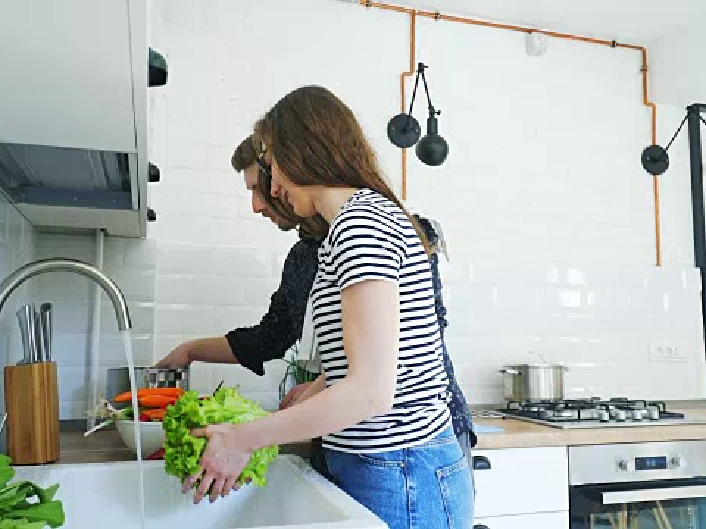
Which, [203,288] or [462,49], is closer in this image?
[203,288]

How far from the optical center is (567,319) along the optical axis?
2.93m

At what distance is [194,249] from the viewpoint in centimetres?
254

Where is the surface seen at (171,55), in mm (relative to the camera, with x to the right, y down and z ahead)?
(-629, -725, 2603)

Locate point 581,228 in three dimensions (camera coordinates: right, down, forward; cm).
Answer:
(92, -15, 303)

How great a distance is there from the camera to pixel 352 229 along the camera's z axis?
1148 millimetres

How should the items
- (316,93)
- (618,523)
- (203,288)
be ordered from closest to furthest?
(316,93) < (618,523) < (203,288)

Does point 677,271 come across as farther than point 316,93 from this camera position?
Yes

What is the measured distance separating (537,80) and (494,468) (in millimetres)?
1702

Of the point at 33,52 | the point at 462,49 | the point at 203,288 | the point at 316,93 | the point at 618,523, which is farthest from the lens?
the point at 462,49

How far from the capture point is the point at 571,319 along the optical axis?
2.93m

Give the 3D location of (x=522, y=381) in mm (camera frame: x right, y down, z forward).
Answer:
(601, 414, 2652)

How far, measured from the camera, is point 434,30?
2951mm

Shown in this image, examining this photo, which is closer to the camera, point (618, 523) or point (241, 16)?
point (618, 523)

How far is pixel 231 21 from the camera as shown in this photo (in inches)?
106

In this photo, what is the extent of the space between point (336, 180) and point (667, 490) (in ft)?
4.83

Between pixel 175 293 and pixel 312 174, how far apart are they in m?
1.31

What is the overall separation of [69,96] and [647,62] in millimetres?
2783

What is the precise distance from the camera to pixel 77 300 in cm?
233

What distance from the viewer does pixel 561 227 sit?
3003 millimetres

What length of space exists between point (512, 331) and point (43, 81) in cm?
221

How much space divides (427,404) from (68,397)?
1.44m

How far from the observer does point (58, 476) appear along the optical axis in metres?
1.42
